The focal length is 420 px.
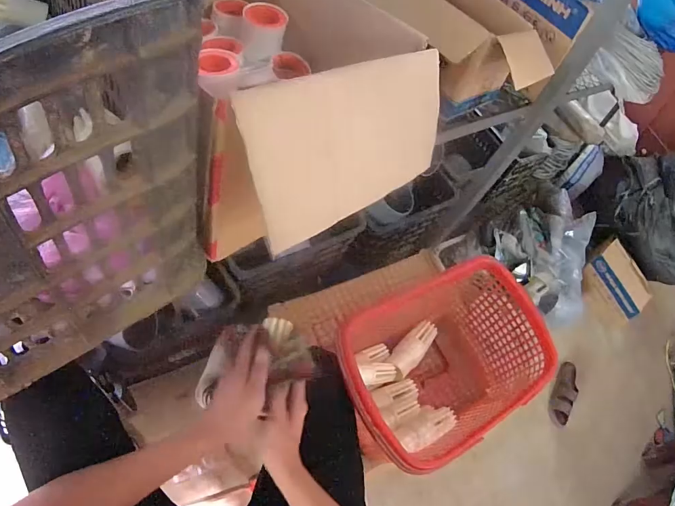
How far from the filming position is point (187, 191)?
0.891ft

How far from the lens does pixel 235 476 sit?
0.943 meters

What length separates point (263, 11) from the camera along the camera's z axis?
42.8cm

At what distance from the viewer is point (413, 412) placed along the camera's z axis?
0.804 meters

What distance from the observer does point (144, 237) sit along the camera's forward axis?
27.0 centimetres

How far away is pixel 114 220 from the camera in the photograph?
231 millimetres

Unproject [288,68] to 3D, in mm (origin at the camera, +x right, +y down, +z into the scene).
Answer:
(-53, -216, 457)

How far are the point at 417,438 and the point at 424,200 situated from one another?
0.650m

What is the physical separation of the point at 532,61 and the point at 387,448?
640mm

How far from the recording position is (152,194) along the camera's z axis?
24.1 centimetres

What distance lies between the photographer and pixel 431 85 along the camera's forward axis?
14.50 inches

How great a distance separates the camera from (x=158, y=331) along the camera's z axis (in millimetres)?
817

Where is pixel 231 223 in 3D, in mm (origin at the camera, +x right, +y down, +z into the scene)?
(-92, -25, 355)

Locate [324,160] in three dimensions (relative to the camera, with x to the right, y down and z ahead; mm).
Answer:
(-9, -68, 303)
